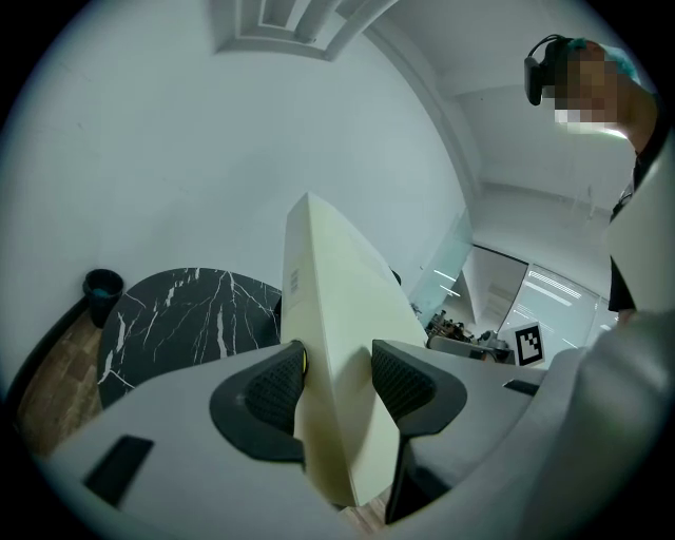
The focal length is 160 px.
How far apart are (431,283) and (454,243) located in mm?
631

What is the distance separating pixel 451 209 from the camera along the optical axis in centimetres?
161.4

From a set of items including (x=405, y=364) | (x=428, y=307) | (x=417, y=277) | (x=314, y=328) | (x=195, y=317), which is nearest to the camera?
(x=405, y=364)

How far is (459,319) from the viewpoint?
519.1cm

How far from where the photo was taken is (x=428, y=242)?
5.116 ft

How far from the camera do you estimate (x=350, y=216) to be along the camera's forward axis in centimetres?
105.5

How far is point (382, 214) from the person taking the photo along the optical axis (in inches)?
46.05

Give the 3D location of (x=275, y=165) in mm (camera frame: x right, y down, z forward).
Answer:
(-340, -544, 744)

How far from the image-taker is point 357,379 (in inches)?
4.09

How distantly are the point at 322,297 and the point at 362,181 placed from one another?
108.4 centimetres

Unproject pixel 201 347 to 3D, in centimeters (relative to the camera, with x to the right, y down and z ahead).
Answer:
(-29.2, 17.4, 25.6)

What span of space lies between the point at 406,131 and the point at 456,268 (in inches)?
75.99

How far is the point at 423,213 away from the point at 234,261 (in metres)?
1.586

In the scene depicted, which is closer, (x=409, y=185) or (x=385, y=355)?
(x=385, y=355)

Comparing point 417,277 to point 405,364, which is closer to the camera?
point 405,364

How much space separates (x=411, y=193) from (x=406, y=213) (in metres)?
0.185

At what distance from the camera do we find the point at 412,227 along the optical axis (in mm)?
1377

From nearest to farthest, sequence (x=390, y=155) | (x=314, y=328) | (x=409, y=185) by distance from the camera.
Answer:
1. (x=314, y=328)
2. (x=390, y=155)
3. (x=409, y=185)

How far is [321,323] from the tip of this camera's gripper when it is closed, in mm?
24

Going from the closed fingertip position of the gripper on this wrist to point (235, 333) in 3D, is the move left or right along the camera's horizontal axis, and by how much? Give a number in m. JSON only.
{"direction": "left", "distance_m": 0.281}

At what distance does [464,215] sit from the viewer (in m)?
1.804

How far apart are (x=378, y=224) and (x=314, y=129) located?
77.6 cm

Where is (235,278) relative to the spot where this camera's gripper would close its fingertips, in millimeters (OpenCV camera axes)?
(-449, 3, 503)

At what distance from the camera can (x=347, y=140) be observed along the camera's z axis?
86.4cm

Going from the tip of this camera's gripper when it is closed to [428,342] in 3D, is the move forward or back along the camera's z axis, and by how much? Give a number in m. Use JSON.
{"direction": "forward", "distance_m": 0.096}

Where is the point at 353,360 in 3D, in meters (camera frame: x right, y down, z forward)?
(0.011, 0.072, 0.111)

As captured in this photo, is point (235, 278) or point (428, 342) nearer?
point (428, 342)
